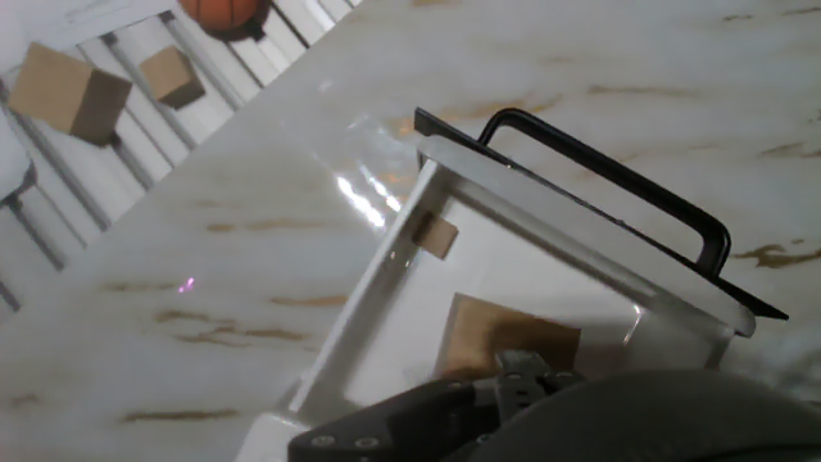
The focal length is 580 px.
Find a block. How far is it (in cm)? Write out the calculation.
Location: (67, 94)
Endpoints: (55, 129), (82, 62)
Size in pixels = √((82 - 55)² + (129 - 62)²) = 72 px
Actual size ≈ 5.1 cm
Distance from the camera = focal length × actual size / size in pixels = 580 × 5.1 / 72 = 41.1 cm
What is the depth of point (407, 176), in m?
0.445
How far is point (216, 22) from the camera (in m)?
0.423
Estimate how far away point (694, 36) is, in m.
0.441
